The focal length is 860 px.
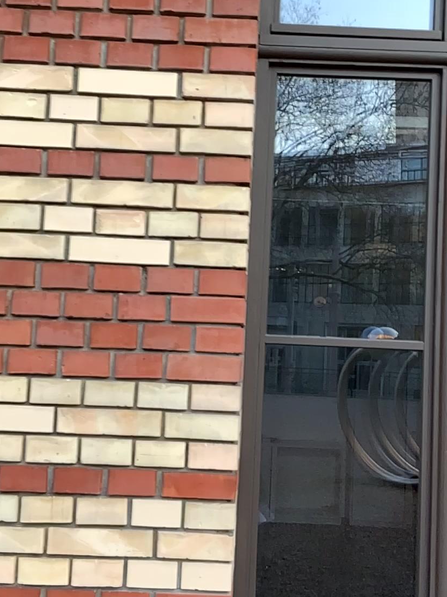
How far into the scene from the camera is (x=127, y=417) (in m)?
2.10

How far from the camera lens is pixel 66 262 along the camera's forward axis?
83.6 inches

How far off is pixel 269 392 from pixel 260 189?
0.57 meters

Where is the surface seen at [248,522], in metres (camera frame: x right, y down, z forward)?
(0.07, 0.63, 2.47)

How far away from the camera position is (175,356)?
210 centimetres

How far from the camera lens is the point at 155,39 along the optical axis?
214cm

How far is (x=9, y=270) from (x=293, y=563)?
4.48 ft

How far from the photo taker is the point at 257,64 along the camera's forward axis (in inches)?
92.2

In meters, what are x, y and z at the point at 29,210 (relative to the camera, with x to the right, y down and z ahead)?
(-0.48, -0.22, 2.13)

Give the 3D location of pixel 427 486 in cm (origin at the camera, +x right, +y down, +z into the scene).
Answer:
(55, 51, 235)

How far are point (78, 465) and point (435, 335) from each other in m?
0.99

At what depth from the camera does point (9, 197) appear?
2.13m

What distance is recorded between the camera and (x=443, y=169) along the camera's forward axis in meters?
2.34

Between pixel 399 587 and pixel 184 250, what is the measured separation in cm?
144

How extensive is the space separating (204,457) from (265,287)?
53cm

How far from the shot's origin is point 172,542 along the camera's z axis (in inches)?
82.3

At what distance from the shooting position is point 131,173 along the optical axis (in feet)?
6.97
